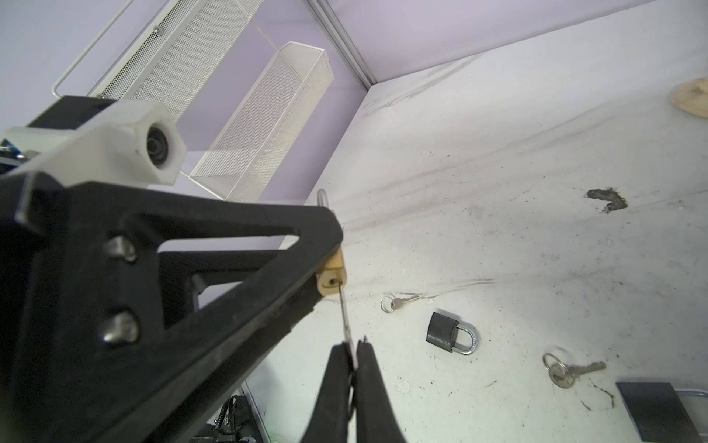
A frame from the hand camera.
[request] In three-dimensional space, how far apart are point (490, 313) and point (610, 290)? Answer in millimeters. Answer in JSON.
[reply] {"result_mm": 98}
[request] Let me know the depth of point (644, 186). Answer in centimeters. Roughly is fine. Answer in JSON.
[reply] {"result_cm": 23}
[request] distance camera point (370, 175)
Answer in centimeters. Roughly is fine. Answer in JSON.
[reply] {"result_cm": 51}
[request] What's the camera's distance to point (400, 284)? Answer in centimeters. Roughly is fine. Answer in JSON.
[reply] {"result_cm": 35}
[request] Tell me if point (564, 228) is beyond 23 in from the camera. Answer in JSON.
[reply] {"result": false}
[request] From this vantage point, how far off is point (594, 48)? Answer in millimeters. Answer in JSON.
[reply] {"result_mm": 331}
